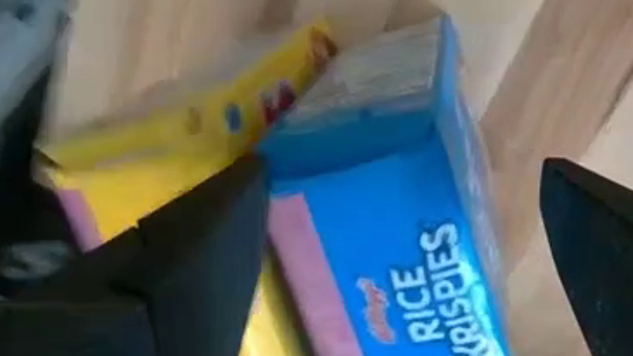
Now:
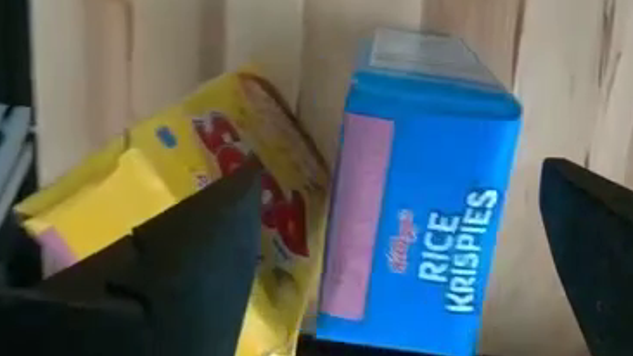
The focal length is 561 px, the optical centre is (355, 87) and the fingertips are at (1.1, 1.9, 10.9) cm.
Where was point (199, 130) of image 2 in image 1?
[266, 107]
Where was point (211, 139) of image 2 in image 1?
[274, 115]
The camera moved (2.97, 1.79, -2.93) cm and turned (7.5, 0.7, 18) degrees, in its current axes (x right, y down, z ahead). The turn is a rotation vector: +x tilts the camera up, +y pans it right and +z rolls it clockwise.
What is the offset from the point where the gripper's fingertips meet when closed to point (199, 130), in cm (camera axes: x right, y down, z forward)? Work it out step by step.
Match in image 1: (266, 107)
Lens distortion: small
With the camera's turn undone = (266, 107) rotated by (-7.5, -0.7, -18) degrees = (280, 209)
Disparity in x = 280 - 199 = 81 px
Pixels from centre = 280 - 355 = -75 px
Depth = (focal length · move right - pixels from centre · move ahead) / disparity = (561 · 2.97 - (-75) · (-2.93)) / 81 = (1666.17 - 219.75) / 81 = 1446.42 / 81 = 17.9 cm
Right of the camera = (x - centre x) · depth / focal length = (199 - 355) · 17.9 / 561 = -5.0 cm
Down from the camera = (y - centre y) · depth / focal length = (130 - 87) · 17.9 / 561 = 1.4 cm
From the fingertips = (right, down, depth) - fingertips = (-5.0, 1.4, 17.9) - (1.1, 1.9, 10.9) = (-6.1, -0.5, 7.0) cm
Between the fingers? no
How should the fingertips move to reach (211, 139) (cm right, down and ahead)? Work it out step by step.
Match in image 1: (274, 115)
Lens distortion: small
With the camera's turn undone = (274, 115) rotated by (-7.5, -0.7, -18) degrees = (290, 214)
Disparity in x = 290 - 211 = 79 px
Pixels from centre = 290 - 355 = -65 px
Depth = (focal length · move right - pixels from centre · move ahead) / disparity = (561 · 2.97 - (-65) · (-2.93)) / 79 = (1666.17 - 190.45) / 79 = 1475.72 / 79 = 18.7 cm
Right of the camera = (x - centre x) · depth / focal length = (211 - 355) · 18.7 / 561 = -4.8 cm
Down from the camera = (y - centre y) · depth / focal length = (139 - 87) · 18.7 / 561 = 1.7 cm
From the fingertips = (right, down, depth) - fingertips = (-4.8, 1.7, 18.7) - (1.1, 1.9, 10.9) = (-5.9, -0.2, 7.8) cm
Between the fingers? no
